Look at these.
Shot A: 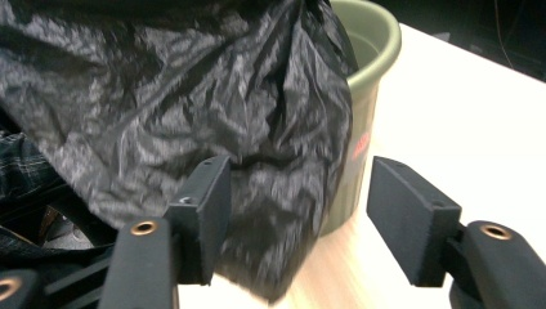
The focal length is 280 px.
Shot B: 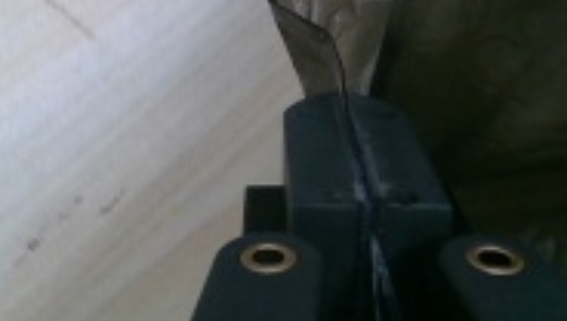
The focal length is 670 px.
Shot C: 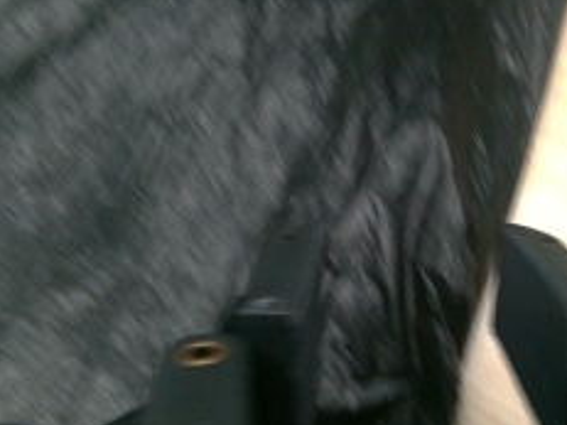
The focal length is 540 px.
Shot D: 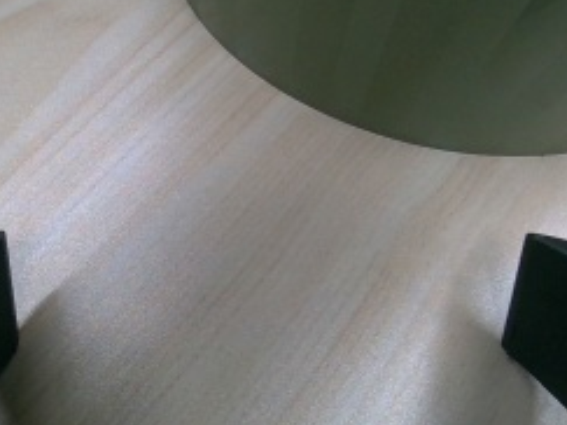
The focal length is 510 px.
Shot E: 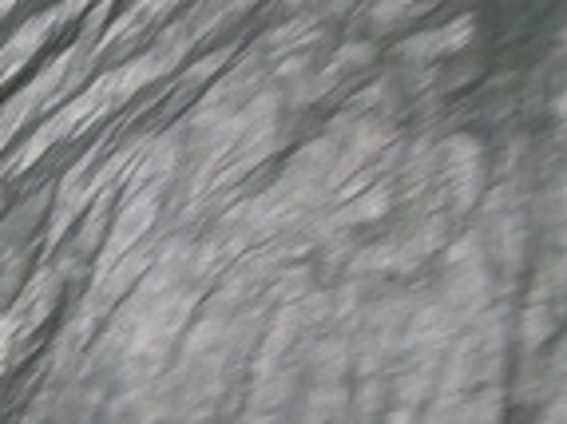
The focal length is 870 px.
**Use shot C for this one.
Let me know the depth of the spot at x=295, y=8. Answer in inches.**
8.6 in from the camera.

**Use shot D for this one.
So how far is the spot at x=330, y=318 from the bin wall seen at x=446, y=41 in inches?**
Around 2.2 in.

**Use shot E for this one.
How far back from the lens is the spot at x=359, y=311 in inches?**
It's roughly 6.2 in from the lens.

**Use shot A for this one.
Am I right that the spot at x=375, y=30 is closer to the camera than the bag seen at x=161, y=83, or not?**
no

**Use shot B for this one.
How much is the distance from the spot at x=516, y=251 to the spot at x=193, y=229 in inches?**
About 4.2 in, straight-line.

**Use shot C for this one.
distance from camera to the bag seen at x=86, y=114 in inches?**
I'd estimate 8.2 in.

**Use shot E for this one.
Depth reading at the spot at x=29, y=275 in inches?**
Approximately 6.0 in.

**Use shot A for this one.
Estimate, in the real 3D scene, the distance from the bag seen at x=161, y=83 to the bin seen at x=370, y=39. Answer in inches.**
About 7.6 in apart.

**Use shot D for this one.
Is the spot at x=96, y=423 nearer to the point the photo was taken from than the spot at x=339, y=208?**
yes

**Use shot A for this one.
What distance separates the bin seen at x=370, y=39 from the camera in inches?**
Somewhere near 10.4 in.

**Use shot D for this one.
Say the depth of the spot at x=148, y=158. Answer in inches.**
About 4.4 in from the camera.

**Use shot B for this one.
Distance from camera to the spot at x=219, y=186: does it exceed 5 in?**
yes

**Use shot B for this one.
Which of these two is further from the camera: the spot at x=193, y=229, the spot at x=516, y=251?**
Probably the spot at x=193, y=229.

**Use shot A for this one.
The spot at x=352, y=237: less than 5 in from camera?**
no

